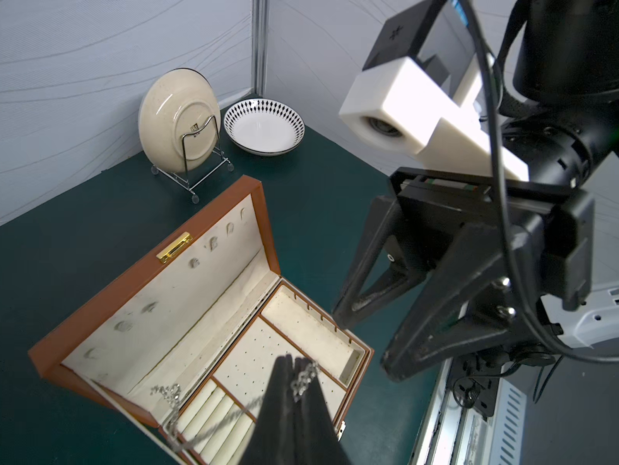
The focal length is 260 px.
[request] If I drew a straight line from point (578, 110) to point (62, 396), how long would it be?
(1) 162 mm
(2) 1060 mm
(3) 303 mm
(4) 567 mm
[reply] (4) 567 mm
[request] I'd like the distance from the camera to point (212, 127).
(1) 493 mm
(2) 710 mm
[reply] (1) 493 mm
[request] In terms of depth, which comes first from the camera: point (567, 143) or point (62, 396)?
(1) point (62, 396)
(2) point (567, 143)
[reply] (2) point (567, 143)
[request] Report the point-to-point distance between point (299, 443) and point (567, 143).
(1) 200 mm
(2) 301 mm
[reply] (1) 200 mm
